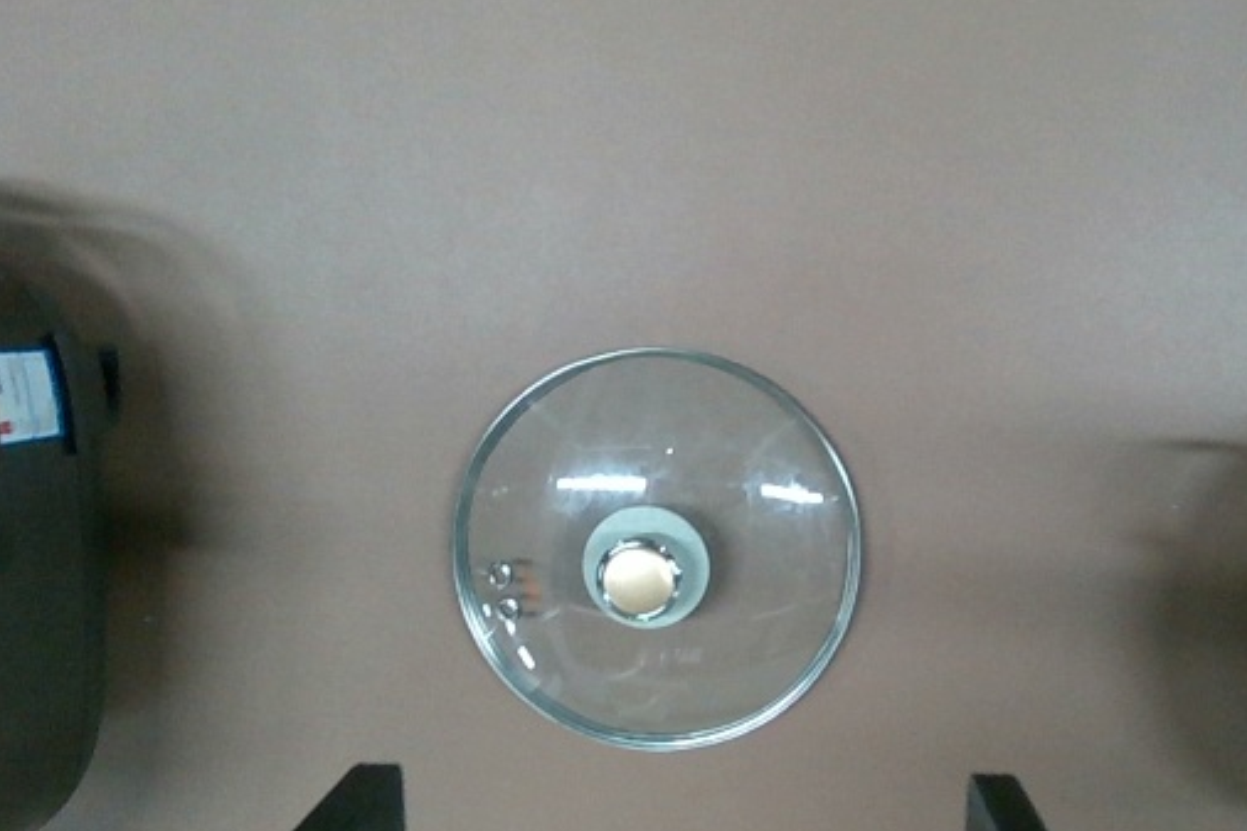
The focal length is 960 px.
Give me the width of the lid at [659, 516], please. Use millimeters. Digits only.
240
